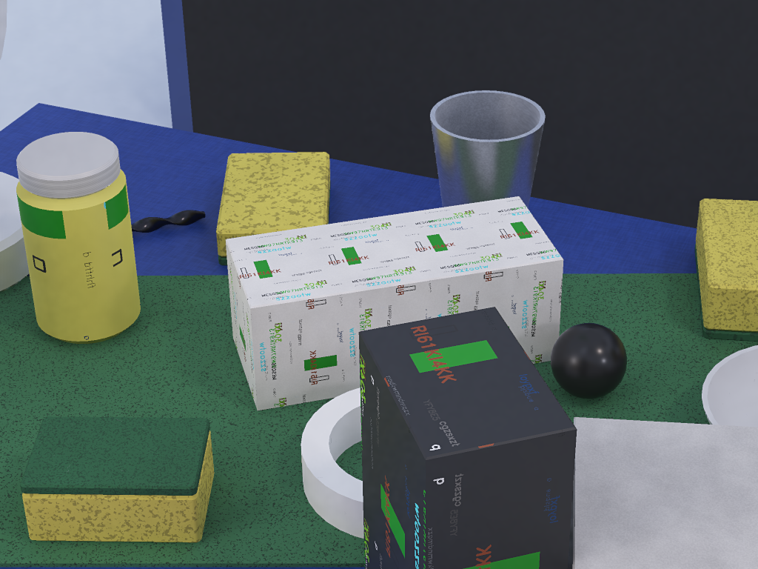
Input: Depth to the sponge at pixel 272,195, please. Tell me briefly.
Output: The camera is 104.7 cm from the sponge at pixel 272,195.
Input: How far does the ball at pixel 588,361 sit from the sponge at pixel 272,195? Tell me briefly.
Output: approx 27.9 cm
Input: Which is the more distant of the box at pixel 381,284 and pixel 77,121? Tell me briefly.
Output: Farther: pixel 77,121
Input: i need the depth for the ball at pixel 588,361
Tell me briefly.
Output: Estimated at 86.5 cm.
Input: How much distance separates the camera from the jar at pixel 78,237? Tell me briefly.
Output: It's about 89.9 cm away.
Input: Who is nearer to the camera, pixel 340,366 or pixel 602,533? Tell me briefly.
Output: That's pixel 602,533.
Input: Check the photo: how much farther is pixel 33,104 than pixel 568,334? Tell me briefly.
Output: by 236.9 cm
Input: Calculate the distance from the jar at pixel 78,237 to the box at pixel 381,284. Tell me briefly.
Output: Looks like 17.9 cm.
